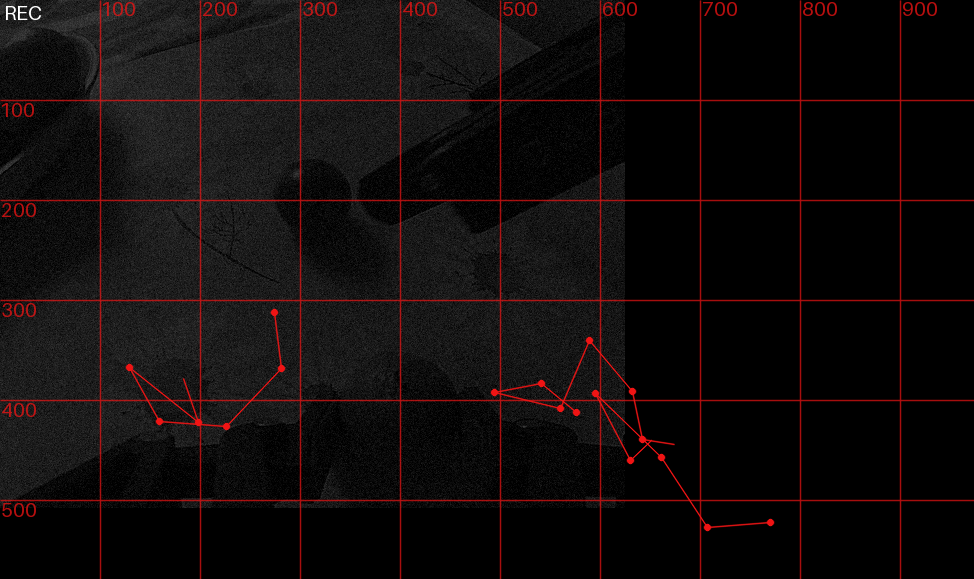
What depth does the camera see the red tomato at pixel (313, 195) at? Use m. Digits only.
0.209
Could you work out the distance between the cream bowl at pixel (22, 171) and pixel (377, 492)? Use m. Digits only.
0.207
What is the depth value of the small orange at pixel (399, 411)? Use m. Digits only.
0.131
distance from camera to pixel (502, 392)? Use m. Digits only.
0.170
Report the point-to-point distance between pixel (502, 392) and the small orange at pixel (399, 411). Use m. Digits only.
0.059
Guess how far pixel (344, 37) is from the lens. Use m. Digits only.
0.349
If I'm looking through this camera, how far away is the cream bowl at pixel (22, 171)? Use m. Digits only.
0.220
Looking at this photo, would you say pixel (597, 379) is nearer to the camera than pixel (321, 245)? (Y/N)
Y.
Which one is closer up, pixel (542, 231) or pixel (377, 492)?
pixel (377, 492)
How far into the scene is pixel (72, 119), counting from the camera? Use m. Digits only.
0.244
